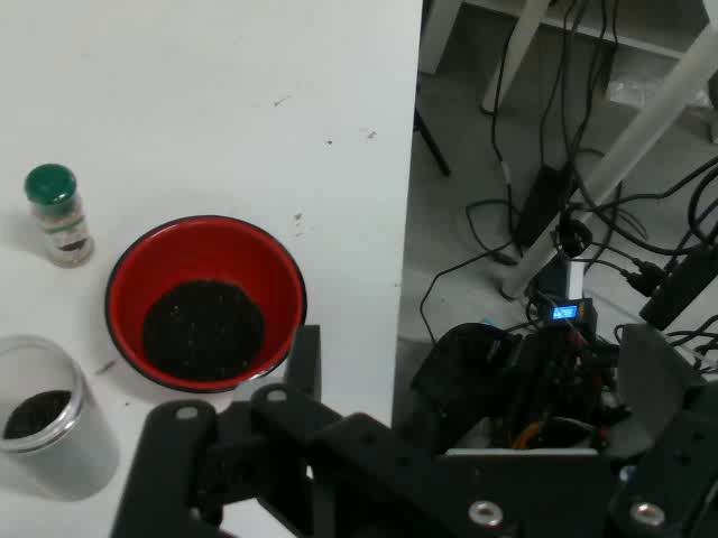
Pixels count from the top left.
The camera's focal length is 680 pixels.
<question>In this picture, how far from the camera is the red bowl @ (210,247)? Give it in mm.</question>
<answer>Close to 588 mm.</answer>
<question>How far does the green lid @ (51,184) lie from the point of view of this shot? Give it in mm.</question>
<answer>Roughly 510 mm.</answer>
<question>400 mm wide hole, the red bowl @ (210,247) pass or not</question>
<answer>yes</answer>
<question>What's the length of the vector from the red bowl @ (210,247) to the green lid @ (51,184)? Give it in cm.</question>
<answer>It comes to 13.4 cm.</answer>
